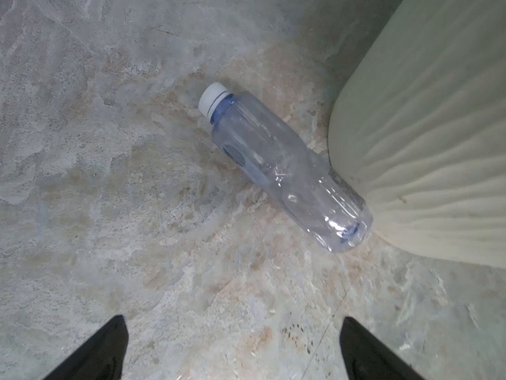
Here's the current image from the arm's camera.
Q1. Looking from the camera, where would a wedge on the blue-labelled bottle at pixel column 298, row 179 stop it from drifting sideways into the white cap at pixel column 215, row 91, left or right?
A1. left

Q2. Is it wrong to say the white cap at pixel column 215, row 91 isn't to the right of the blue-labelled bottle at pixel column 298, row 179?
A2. no

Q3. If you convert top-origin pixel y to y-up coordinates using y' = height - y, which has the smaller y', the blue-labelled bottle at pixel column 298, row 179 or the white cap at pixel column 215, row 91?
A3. the blue-labelled bottle

